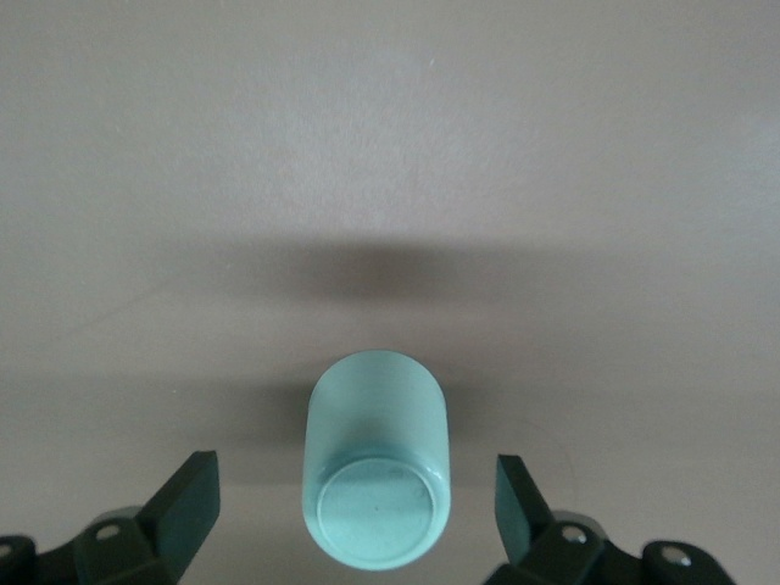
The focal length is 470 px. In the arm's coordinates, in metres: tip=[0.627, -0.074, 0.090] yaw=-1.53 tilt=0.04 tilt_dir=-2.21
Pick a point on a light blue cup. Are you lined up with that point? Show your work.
Light blue cup: at (378, 441)
Going straight down, the gripper lands at: (362, 460)
Offset right in the image: about 0.006 m
Offset up in the image: about 0.005 m
Image right, in the arm's axes = (cos(yaw), sin(yaw)) = (cos(-1.53), sin(-1.53)) = (0.041, -0.999)
Image up, in the arm's axes = (-sin(yaw), cos(yaw)) = (0.999, 0.041)
Move = offset right * image right + offset up * image up = 0.006 * (0.041, -0.999) + 0.005 * (0.999, 0.041) = (0.005, -0.006) m
New position = tip + move = (0.627, -0.074) + (0.005, -0.006) = (0.632, -0.080) m
Distance to move = sqrt(0.005^2 + (-0.006)^2) = 0.008 m
Lined up (within 0.02 m)? 0.008 < 0.02, so yes
